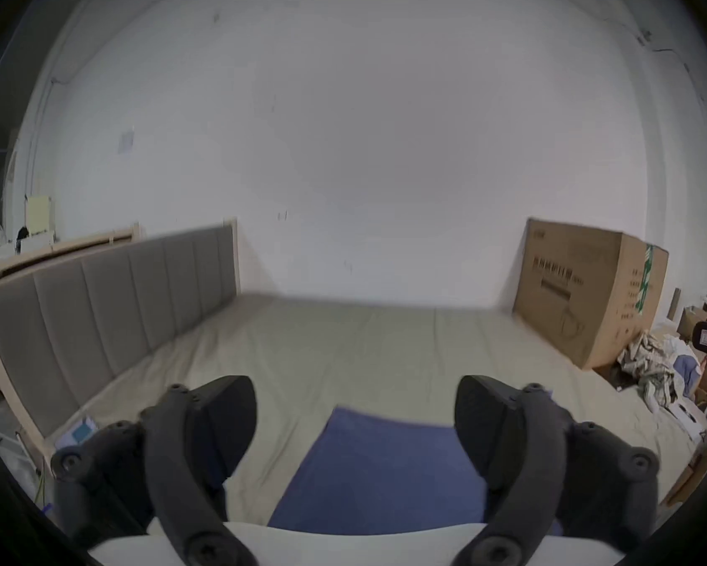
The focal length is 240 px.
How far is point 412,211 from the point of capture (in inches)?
41.21

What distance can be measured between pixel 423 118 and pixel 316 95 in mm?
532

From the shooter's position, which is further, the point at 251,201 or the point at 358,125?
the point at 251,201

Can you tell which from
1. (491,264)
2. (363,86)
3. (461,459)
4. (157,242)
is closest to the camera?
(461,459)

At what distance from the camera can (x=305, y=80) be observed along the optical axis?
0.876 m

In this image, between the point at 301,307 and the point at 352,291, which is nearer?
the point at 301,307

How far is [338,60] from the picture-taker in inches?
32.64

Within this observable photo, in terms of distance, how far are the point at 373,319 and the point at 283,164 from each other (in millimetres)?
842

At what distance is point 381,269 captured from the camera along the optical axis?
1141 millimetres

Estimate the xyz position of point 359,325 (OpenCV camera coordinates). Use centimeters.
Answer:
(2.5, 16.7, 92.8)

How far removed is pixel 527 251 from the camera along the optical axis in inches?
40.02

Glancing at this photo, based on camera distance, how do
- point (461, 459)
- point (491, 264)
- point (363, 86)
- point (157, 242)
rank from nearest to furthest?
1. point (461, 459)
2. point (157, 242)
3. point (363, 86)
4. point (491, 264)

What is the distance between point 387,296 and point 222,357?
800 millimetres

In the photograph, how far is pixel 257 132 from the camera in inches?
38.50

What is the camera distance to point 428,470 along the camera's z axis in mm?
342

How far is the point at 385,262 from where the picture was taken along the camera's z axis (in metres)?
1.128

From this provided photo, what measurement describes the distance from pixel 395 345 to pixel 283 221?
0.780m

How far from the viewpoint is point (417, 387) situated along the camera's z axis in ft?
1.927

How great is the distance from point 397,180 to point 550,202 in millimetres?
879

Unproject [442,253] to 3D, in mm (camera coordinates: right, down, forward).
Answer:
(435, -141, 1093)

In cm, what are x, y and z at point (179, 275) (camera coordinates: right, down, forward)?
(-64.2, -1.7, 72.3)

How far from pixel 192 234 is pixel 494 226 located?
1371mm

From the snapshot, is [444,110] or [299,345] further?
[444,110]
